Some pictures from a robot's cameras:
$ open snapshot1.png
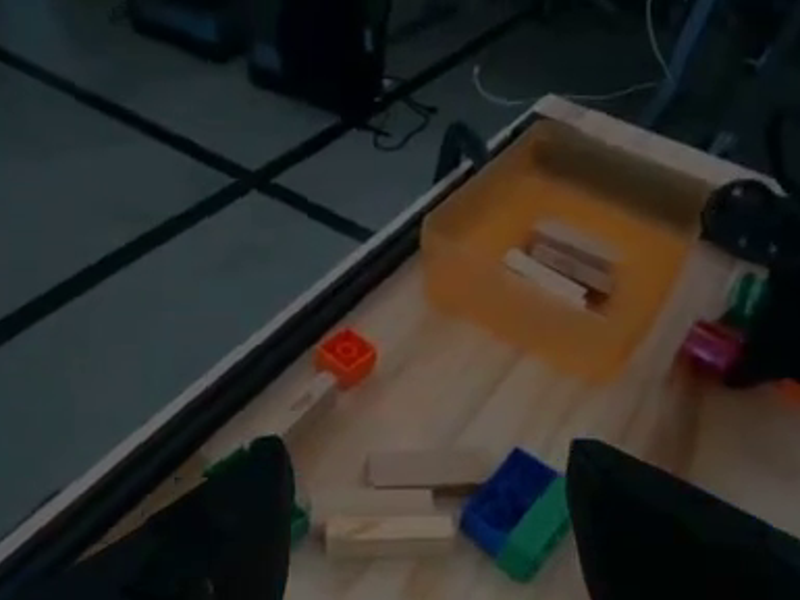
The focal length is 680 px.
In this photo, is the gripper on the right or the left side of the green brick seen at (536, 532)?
Left

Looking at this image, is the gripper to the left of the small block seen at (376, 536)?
No

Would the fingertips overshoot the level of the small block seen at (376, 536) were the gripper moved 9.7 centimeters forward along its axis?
No

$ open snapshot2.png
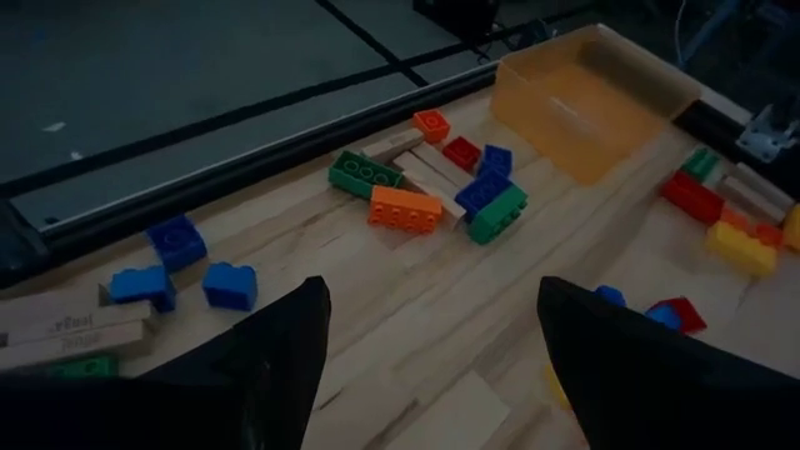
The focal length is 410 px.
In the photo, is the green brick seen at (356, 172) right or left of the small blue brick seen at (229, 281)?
Right

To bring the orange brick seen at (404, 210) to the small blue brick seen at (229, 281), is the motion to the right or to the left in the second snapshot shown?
Left

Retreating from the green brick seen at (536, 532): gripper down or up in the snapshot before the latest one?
Up

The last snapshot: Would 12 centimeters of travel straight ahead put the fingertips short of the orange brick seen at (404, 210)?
Yes

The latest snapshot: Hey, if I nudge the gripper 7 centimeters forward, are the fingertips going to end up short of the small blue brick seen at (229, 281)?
Yes

